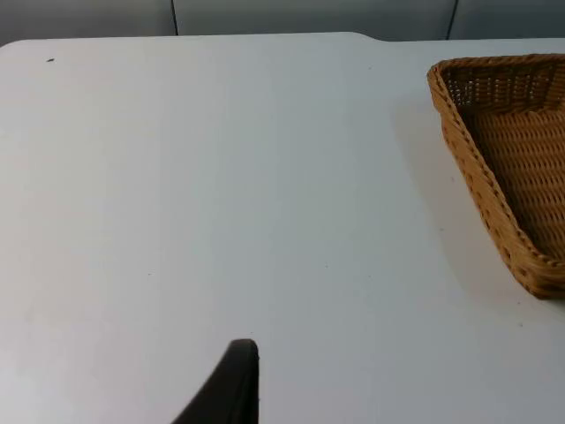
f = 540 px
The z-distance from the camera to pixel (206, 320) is 46.7 cm.
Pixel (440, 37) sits 84.6 cm from the camera.
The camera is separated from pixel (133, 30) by 83.2 cm.
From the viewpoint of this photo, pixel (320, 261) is 50.6 cm away.
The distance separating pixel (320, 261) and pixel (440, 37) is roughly 51.2 cm.
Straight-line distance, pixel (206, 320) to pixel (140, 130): 27.6 cm.
